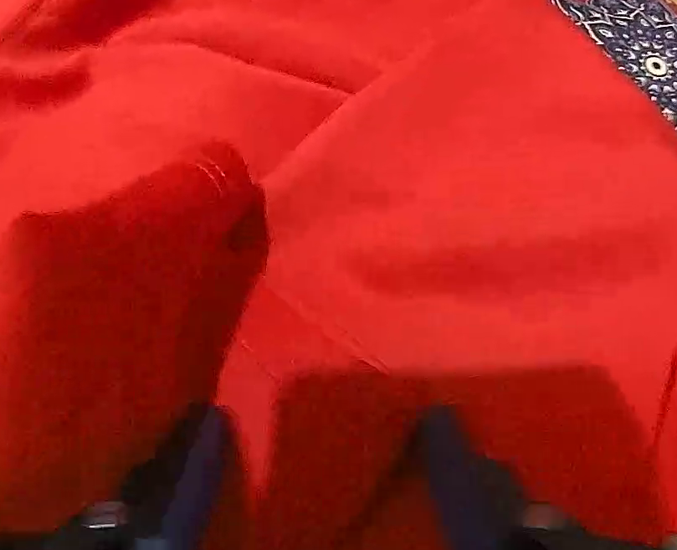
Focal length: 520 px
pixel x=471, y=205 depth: 13.8 cm
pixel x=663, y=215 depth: 13.3 cm
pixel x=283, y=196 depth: 14.0 cm
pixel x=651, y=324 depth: 11.9 cm
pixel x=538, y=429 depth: 11.0 cm
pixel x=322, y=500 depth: 10.3 cm
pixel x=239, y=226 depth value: 13.3 cm
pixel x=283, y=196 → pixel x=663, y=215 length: 11.4 cm
